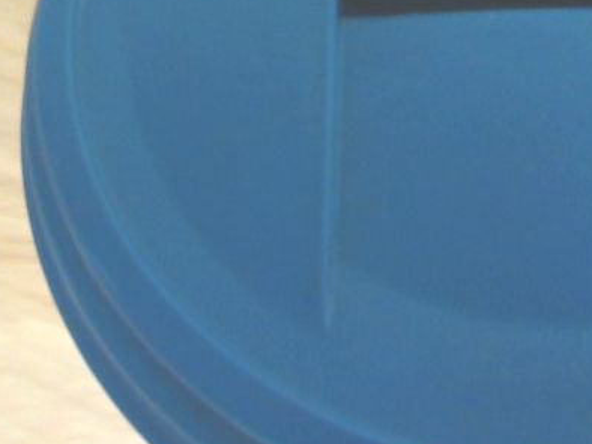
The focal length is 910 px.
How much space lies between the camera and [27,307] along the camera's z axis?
0.382 metres

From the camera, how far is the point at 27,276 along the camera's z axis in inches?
15.16

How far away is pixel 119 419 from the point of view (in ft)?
1.214

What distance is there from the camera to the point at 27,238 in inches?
15.29
